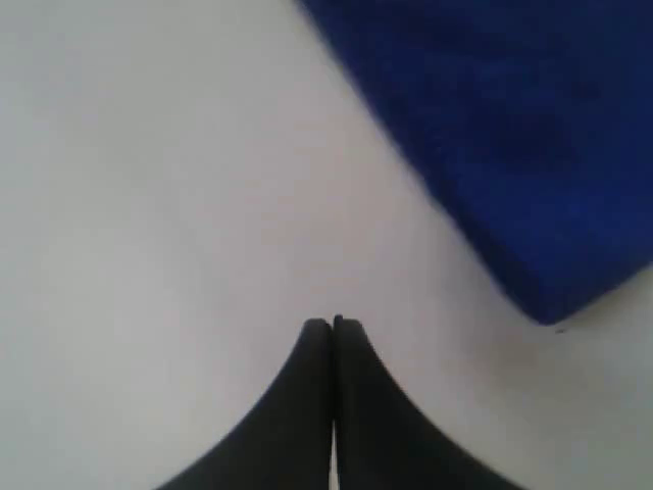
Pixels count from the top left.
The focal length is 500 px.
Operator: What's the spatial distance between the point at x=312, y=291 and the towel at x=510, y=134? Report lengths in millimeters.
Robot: Just about 89 millimeters.
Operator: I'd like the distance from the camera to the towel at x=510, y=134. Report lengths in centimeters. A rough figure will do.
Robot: The depth is 18 centimeters.
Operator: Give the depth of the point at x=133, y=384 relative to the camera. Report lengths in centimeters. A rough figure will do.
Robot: It's about 17 centimeters away.
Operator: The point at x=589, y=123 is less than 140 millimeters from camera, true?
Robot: no
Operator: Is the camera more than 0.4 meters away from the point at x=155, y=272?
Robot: no
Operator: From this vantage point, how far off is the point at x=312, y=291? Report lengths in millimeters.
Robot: Around 179 millimeters.
